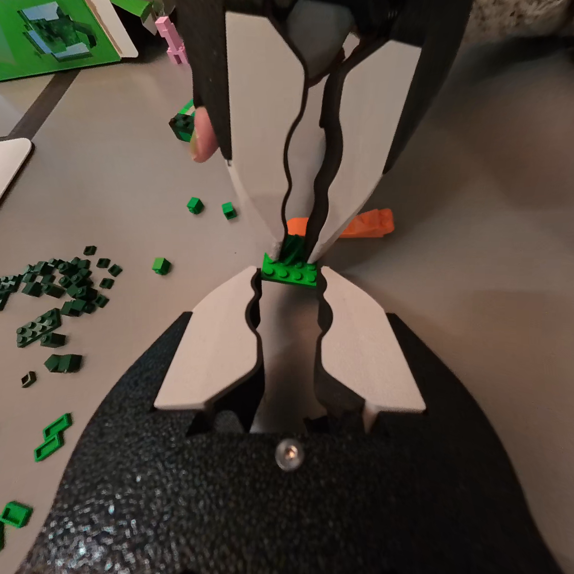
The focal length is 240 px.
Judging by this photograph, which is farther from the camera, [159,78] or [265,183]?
[159,78]

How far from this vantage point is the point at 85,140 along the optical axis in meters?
0.280

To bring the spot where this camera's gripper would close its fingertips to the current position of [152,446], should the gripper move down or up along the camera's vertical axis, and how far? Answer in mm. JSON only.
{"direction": "down", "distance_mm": 45}

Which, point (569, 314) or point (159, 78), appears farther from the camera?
point (159, 78)

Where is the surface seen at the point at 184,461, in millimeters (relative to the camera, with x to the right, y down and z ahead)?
(-20, 35, 48)

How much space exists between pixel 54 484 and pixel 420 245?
265mm

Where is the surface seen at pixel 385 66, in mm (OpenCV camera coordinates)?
(35, -77, 85)

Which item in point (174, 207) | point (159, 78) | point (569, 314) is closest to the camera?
point (569, 314)

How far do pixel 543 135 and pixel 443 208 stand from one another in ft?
0.321

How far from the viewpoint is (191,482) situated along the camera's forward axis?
0.045 metres

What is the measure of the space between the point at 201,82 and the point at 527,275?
190mm

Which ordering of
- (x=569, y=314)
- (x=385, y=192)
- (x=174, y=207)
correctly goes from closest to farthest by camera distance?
(x=569, y=314)
(x=385, y=192)
(x=174, y=207)

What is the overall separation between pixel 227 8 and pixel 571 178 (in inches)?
8.85

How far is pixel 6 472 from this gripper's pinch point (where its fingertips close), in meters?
0.210

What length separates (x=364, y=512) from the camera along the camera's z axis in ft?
0.138

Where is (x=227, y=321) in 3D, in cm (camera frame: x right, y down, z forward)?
(-2.2, 1.3, 8.9)

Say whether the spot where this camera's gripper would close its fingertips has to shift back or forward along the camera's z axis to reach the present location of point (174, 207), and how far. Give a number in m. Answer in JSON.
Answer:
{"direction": "forward", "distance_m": 0.069}

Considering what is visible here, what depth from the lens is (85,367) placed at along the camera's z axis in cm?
16.6

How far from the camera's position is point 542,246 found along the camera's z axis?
0.146 meters

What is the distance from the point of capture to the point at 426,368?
0.072 meters

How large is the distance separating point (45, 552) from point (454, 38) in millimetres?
169

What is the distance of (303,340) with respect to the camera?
148 millimetres

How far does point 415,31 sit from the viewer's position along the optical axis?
0.081m

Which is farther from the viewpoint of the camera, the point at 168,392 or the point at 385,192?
the point at 385,192

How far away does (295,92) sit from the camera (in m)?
0.086

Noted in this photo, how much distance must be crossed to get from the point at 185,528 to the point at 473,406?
2.74 inches

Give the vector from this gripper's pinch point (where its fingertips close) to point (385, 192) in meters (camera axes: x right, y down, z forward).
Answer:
(0.074, -0.062, 0.037)
